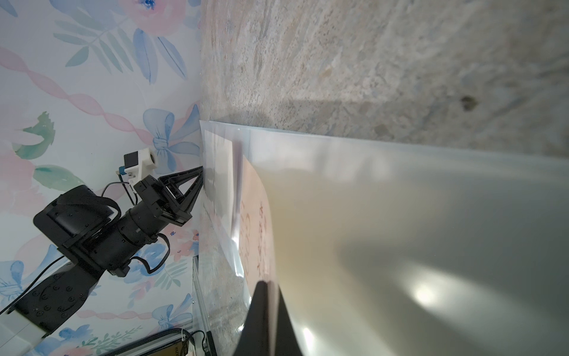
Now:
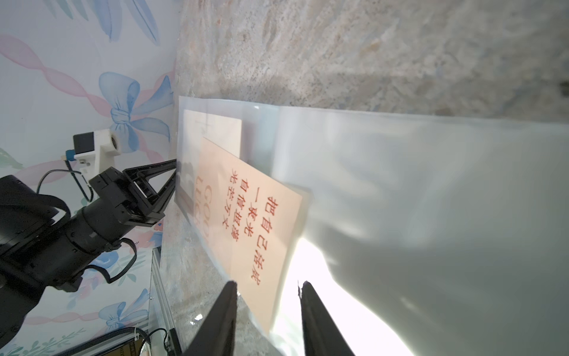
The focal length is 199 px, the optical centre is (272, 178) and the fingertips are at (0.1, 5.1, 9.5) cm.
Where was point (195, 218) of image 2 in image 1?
[217, 226]
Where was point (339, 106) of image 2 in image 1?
[307, 126]
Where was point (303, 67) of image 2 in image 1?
[282, 93]
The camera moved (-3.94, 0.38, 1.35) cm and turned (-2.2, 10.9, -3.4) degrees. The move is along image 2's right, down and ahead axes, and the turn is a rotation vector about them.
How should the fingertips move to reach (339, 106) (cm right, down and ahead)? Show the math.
Same point in image 1: (307, 126)
Lens distortion: small
Corrected for the turn = (307, 126) rotated by (2.2, -10.9, 3.4) degrees = (272, 120)
Disparity in x = 272 - 339 = -67 px
Pixels from centre = 272 - 272 = 0 px
Depth = (focal length × move right - pixels from centre × move ahead) / disparity = (199 × (-3.94) - 0 × 1.35) / (-67) = (-784.06 - 0) / (-67) = -784.06 / (-67) = 11.7 cm
Right of the camera ≈ 3.9 cm
Down from the camera ≈ -3.9 cm
Offset = (right, down, depth) - fingertips = (3.9, -3.9, 11.7) - (0.1, 5.1, 9.5) = (3.8, -9.0, 2.2) cm
Would closing now pinch that exact spot? no
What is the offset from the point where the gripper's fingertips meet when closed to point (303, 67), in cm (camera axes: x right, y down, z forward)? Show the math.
Same point in image 1: (282, 93)
Lens distortion: small
Corrected for the turn = (282, 93) rotated by (2.2, -10.9, 3.4) degrees = (249, 83)
Disparity in x = 249 - 303 = -54 px
Pixels from centre = 249 - 272 = -23 px
Depth = (focal length × move right - pixels from centre × move ahead) / disparity = (199 × (-3.94) - (-23) × 1.35) / (-54) = (-784.06 - (-31.05)) / (-54) = -753.01 / (-54) = 13.9 cm
Right of the camera ≈ 2.2 cm
Down from the camera ≈ -7.2 cm
Offset = (right, down, depth) - fingertips = (2.2, -7.2, 13.9) - (0.1, 5.1, 9.5) = (2.1, -12.3, 4.4) cm
Would closing now pinch that exact spot? no
